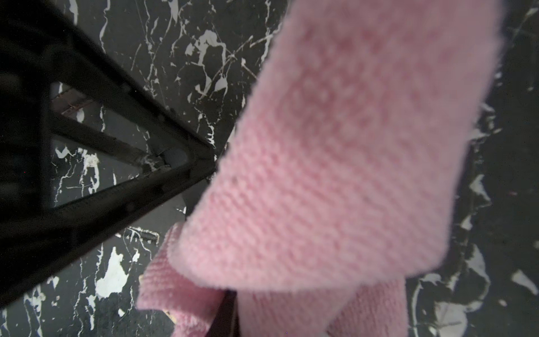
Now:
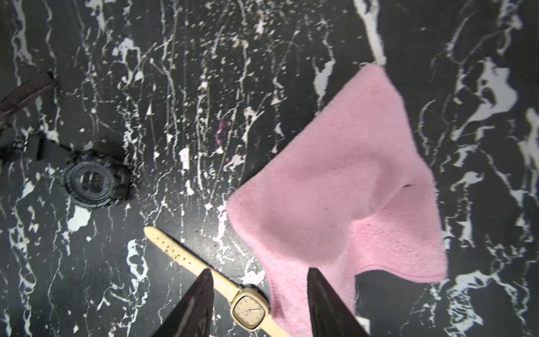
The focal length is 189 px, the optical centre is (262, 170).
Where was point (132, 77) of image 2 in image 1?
[210, 87]
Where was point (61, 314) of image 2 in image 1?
out of view
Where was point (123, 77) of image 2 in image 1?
[197, 86]
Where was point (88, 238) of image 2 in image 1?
[121, 312]
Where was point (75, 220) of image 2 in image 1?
[105, 281]
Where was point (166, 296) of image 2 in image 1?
out of view
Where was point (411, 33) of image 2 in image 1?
out of view
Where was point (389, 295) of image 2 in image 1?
out of view
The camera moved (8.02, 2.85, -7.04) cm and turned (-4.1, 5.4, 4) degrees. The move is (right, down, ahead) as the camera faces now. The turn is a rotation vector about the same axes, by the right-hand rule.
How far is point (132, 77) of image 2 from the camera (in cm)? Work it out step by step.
In image 1: (210, 87)
Lens distortion: small, but non-square pixels can throw off triangulation
Estimated depth ~ 19.0 cm
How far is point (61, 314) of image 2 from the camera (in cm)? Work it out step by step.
In image 1: out of view, so can't triangulate
Estimated depth ~ 22.8 cm
